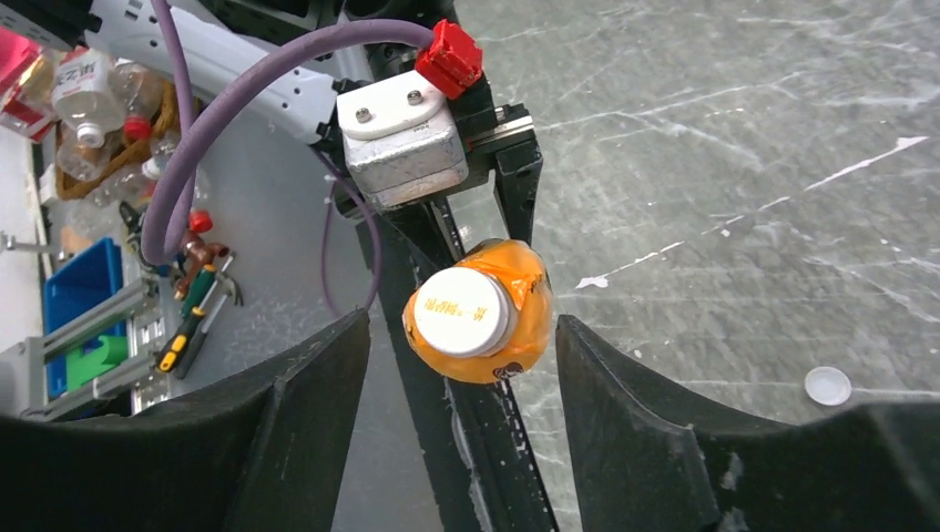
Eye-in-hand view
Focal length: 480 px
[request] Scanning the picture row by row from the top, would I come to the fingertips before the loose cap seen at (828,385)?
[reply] Yes.
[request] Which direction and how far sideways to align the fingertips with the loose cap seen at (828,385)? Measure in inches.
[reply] Maybe 11.6 inches to the right.
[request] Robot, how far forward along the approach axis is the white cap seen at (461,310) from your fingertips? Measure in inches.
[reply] Around 0.4 inches to go.
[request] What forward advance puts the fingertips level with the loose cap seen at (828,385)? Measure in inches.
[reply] 3.8 inches or so.
